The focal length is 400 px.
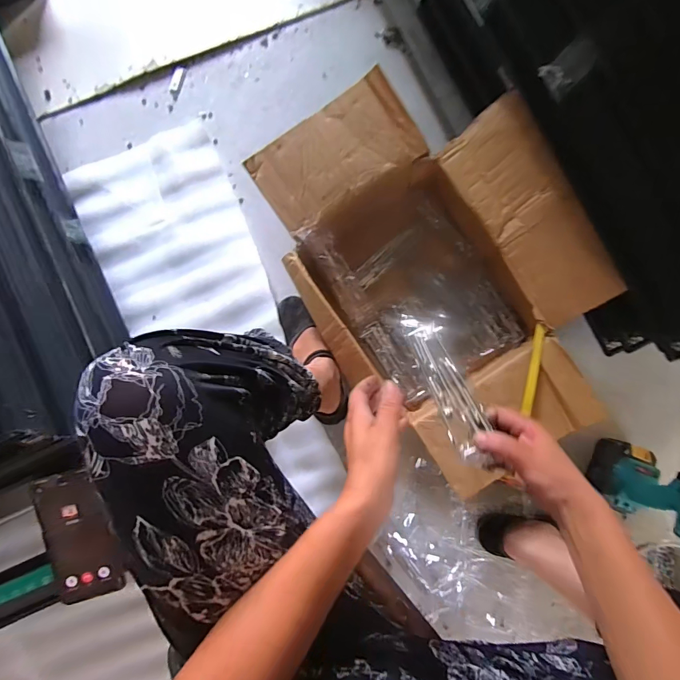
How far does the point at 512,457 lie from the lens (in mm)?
396

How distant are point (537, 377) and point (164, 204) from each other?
2.508 ft

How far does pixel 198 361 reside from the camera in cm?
35.4

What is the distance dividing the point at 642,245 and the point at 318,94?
68.4 cm

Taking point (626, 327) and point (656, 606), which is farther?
point (626, 327)

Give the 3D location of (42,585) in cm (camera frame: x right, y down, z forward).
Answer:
(-36.2, 30.2, 49.6)

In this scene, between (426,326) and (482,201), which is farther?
(482,201)

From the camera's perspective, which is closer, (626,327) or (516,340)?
(626,327)

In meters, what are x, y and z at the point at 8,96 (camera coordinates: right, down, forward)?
(-0.566, -0.414, 0.748)

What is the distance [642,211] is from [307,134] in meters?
0.475

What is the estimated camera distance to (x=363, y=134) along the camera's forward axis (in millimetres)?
662

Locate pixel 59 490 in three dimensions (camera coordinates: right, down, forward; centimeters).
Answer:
(-33.4, 18.2, 49.2)

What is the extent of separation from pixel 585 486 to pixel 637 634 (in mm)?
125

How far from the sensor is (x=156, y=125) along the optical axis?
2.823 feet

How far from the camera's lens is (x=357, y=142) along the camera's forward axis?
66.3 cm

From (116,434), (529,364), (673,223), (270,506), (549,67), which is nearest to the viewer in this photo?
(116,434)

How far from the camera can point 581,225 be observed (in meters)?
0.596

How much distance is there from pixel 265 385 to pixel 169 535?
162 mm

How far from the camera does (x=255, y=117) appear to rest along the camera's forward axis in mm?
855

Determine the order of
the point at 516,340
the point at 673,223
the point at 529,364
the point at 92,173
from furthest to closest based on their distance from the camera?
the point at 92,173
the point at 516,340
the point at 529,364
the point at 673,223

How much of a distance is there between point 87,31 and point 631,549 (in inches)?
49.01

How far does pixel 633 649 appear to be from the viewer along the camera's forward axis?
32.4 cm

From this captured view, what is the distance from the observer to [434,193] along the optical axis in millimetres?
752
